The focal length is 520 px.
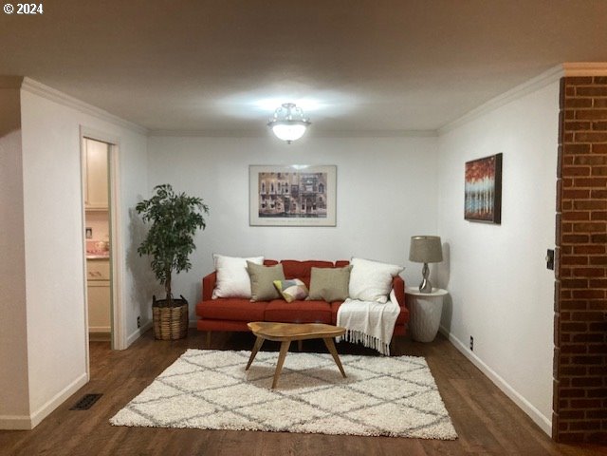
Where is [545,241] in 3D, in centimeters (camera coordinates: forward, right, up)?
(337, 157, -9)

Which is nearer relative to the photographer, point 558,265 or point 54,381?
point 558,265

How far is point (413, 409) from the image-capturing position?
369 cm

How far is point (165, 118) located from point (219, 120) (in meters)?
0.53

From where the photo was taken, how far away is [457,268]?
5.38 meters

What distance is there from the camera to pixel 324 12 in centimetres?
216

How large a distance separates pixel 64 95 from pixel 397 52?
2.55m

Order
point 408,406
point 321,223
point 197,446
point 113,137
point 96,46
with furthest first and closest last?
1. point 321,223
2. point 113,137
3. point 408,406
4. point 197,446
5. point 96,46

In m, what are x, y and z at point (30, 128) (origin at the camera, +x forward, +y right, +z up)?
(3.50, -1.83, 0.67)

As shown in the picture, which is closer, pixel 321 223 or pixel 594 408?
pixel 594 408

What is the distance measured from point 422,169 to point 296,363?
2.84 m

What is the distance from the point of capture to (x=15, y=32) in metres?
2.41

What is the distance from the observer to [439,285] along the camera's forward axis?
5.98 meters

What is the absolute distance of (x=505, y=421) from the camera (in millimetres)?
3527

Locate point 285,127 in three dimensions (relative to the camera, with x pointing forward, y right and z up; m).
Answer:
(4.34, -0.15, 0.83)

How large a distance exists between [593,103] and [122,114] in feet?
12.7

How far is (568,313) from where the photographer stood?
319cm

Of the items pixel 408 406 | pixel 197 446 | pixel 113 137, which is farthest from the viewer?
pixel 113 137

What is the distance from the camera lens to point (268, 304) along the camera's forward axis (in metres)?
5.25

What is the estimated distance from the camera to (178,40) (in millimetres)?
2547

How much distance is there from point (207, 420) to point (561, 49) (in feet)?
10.1

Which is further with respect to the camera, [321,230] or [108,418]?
[321,230]

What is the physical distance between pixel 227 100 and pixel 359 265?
91.9 inches
